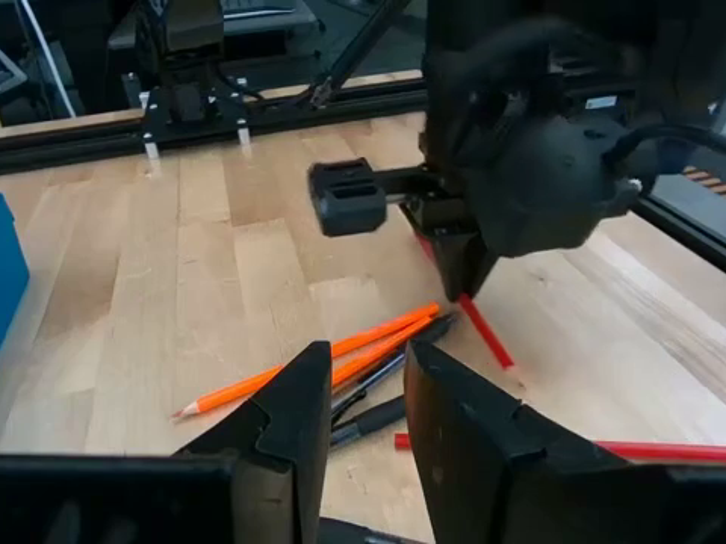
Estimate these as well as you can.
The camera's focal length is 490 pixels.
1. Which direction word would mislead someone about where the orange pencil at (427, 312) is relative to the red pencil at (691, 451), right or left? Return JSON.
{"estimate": "right"}
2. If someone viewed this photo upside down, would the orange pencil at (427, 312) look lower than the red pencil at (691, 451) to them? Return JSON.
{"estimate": "yes"}
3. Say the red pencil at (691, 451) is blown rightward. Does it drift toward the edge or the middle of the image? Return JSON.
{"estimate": "the edge"}
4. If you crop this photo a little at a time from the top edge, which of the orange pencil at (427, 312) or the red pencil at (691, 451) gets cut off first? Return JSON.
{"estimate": "the orange pencil"}
